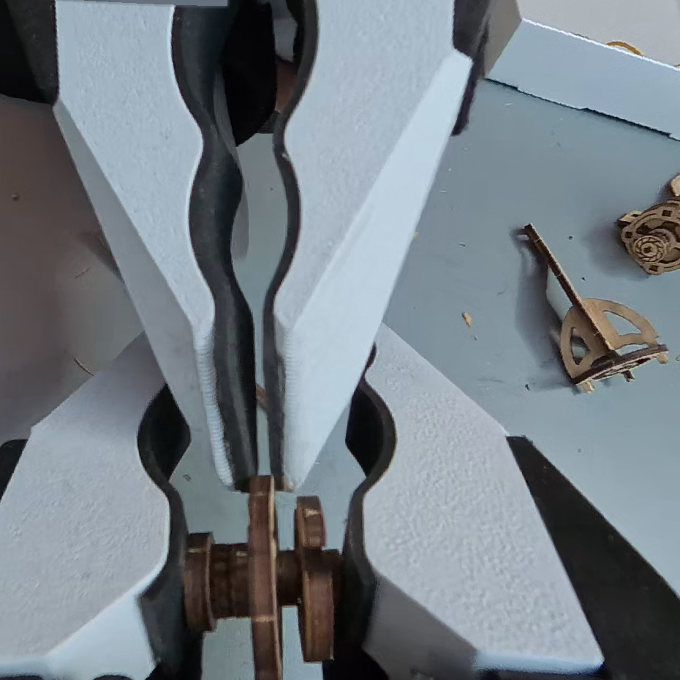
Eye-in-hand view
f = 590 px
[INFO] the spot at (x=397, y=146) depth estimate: 8.1 centimetres
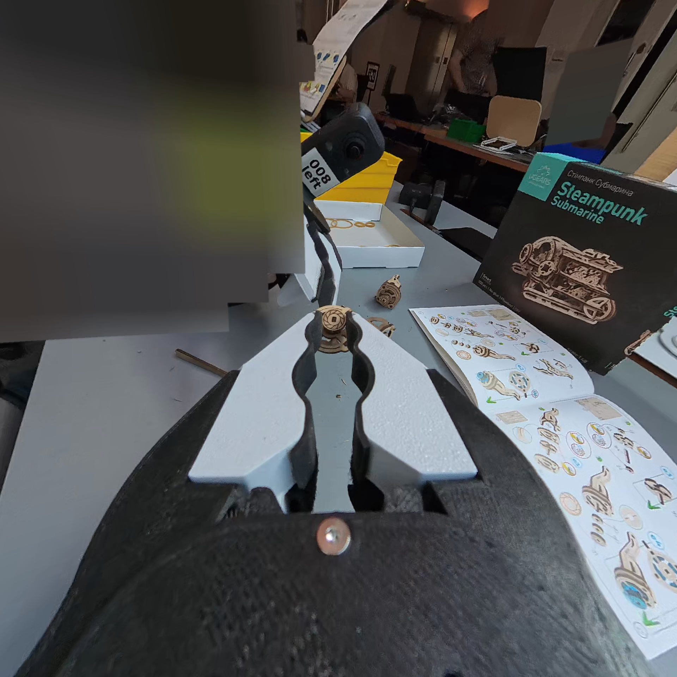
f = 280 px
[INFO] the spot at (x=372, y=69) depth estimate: 427.5 centimetres
